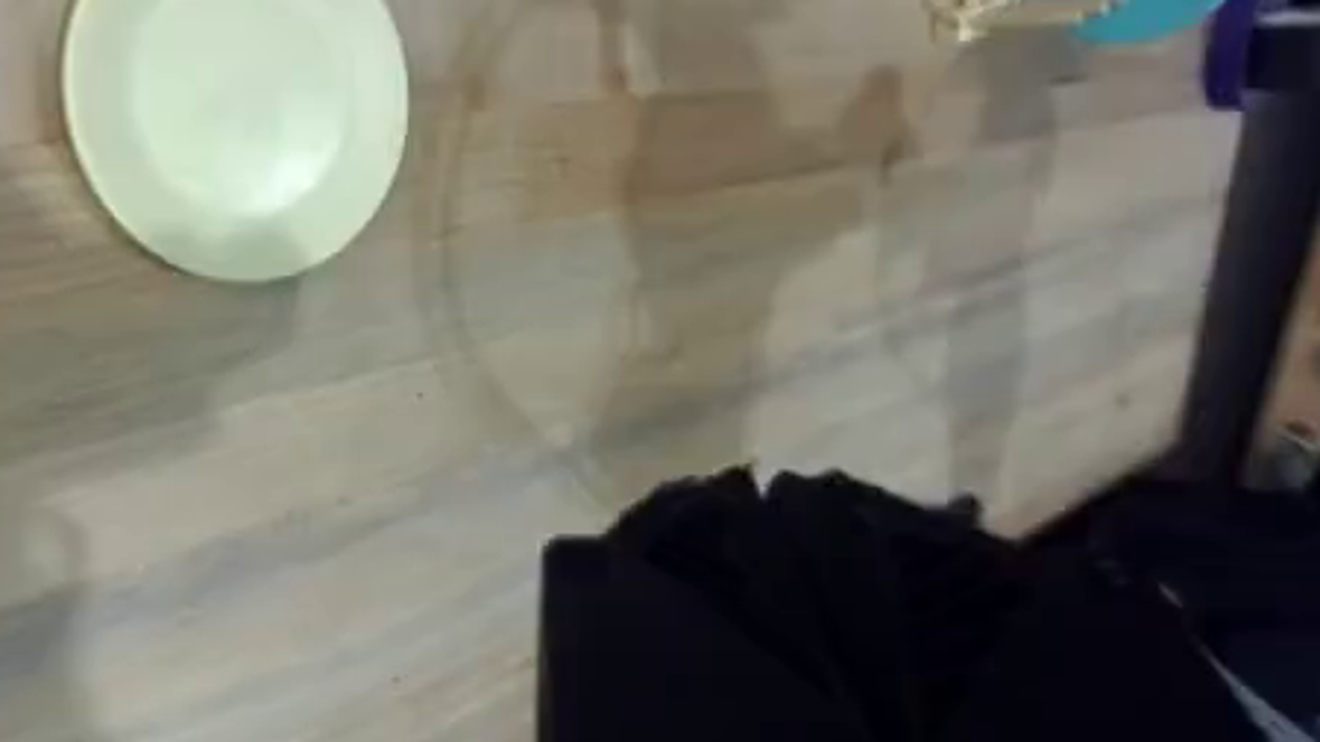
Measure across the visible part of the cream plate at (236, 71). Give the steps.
Real size ≈ 11.2 cm
Edges: (66, 90), (406, 90)
Size in pixels = 406 − 66 = 340 px
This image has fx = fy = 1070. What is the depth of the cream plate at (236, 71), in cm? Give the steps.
Depth = focal length × real size ÷ size in pixels = 1070 × 11.2 ÷ 340 = 35.2 cm
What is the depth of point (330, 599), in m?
0.411
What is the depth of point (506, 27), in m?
0.400
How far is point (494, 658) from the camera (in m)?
0.480
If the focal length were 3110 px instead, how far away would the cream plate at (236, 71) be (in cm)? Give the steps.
Depth = focal length × real size ÷ size in pixels = 3110 × 11.2 ÷ 340 = 102.4 cm
